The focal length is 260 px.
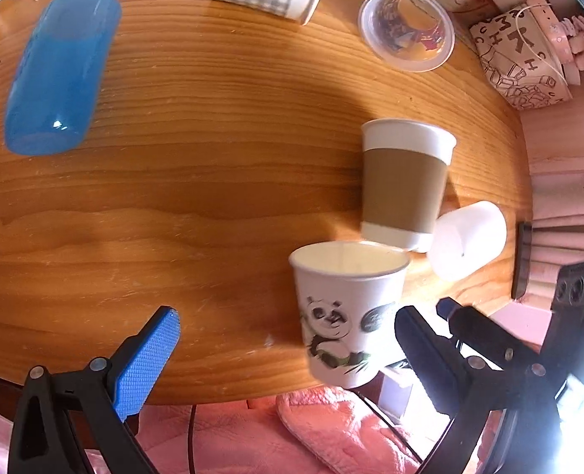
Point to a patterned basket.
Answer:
(519, 63)

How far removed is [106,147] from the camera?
126 millimetres

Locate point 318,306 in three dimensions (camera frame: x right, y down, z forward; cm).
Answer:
(1.4, 3.7, 13.4)

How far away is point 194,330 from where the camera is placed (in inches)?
6.07

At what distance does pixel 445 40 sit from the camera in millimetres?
148

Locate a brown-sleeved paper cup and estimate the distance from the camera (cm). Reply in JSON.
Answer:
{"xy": [403, 185], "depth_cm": 15.2}

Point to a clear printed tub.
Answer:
[405,36]

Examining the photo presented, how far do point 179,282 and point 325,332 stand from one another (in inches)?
3.68

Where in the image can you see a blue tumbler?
(60,88)

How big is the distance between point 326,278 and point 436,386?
0.241ft

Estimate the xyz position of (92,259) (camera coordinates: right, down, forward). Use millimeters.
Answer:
(-125, 14, 127)

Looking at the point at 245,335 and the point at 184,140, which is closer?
the point at 184,140

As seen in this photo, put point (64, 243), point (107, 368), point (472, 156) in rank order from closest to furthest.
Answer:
point (107, 368) → point (64, 243) → point (472, 156)

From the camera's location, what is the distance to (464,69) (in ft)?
0.88

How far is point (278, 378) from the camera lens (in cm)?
17.8

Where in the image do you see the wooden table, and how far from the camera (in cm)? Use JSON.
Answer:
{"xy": [179, 188], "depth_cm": 14.7}

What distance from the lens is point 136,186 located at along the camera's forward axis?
13.6 centimetres

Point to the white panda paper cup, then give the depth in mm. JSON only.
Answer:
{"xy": [345, 314], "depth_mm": 127}

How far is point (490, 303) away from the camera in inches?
11.86

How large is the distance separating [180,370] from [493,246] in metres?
0.29

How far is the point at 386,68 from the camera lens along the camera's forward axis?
0.20m

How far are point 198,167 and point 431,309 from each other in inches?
10.07
